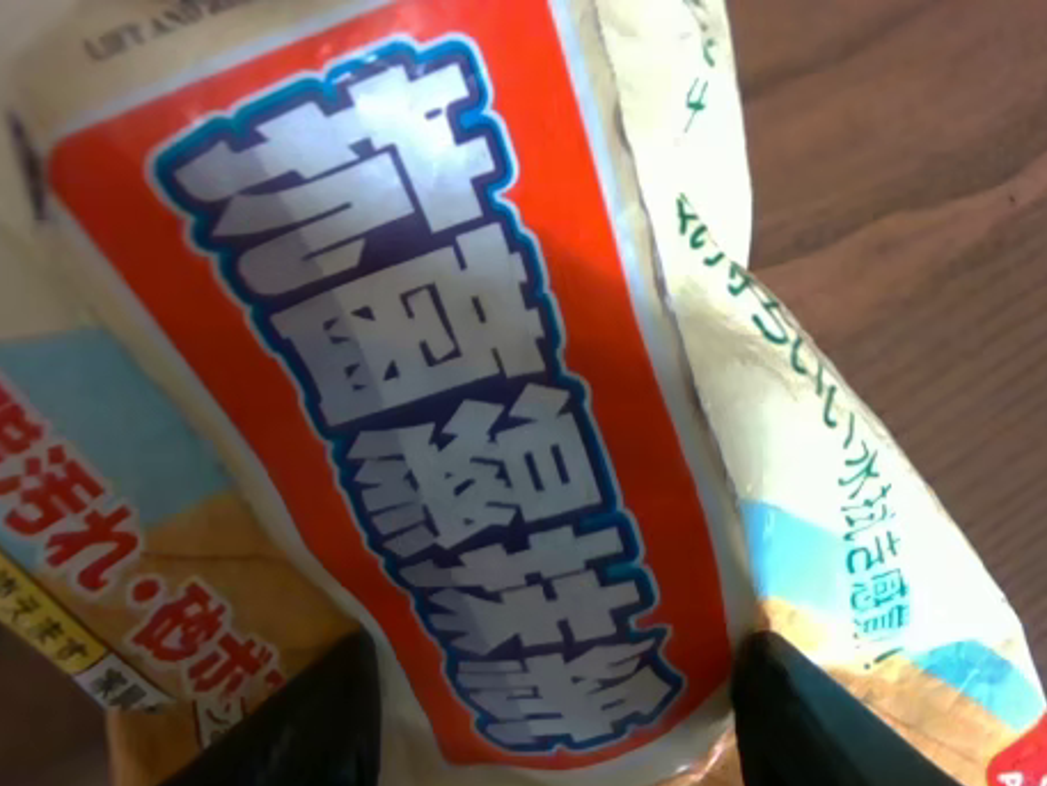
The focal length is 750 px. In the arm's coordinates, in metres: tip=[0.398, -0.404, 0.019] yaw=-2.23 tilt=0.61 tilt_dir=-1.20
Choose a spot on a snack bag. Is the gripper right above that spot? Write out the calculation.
Snack bag: pixel (310, 354)
Where the gripper would land: (540, 677)
Offset right in the picture ≈ -0.030 m
Offset up in the picture ≈ 0.037 m
Picture right, in the arm's axes = (cos(yaw), sin(yaw)) = (cos(-2.23), sin(-2.23)) = (-0.612, -0.790)
Picture up, in the arm's axes = (-sin(yaw), cos(yaw)) = (0.790, -0.612)
Move = offset right × picture right + offset up × picture up = -0.030 × (-0.612, -0.790) + 0.037 × (0.790, -0.612) = (0.048, 0.001) m
New position = tip + move = (0.398, -0.404) + (0.048, 0.001) = (0.446, -0.403) m
Distance to move = √(0.048² + 0.001²) = 0.048 m
Lined up (within 0.02 m)? 0.048 ≥ 0.02, so no
